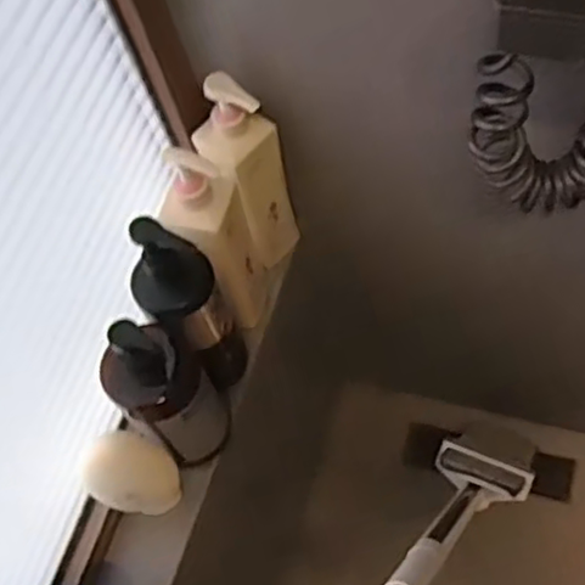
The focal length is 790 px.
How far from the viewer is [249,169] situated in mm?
878

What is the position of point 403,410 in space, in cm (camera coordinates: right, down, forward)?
(20.5, 21.9, 144.7)

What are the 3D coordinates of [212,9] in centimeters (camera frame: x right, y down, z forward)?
(-8.2, -29.6, 86.5)

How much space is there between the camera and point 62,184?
0.725 meters

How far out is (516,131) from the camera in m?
0.677

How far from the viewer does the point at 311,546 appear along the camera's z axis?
4.504ft

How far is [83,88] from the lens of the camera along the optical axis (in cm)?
73.0

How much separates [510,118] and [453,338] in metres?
0.779

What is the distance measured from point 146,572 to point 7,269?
0.403m

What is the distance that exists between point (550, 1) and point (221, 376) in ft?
1.715

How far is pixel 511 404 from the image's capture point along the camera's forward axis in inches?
57.71

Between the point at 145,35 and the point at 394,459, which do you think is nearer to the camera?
the point at 145,35

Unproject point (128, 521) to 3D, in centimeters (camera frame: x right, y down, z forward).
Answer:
(-18.6, 26.1, 90.5)

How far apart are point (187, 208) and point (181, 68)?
0.466ft

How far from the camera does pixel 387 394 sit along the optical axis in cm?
144.6

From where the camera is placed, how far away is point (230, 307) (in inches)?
34.29

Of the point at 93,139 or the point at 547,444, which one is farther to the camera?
the point at 547,444

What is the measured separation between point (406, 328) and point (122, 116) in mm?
734

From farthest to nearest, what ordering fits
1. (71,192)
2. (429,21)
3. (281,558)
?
(281,558)
(429,21)
(71,192)

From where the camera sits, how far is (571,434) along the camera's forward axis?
144.5 centimetres

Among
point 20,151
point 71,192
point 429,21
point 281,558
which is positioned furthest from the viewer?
point 281,558

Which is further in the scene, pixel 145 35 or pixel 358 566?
pixel 358 566

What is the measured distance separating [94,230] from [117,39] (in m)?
0.177
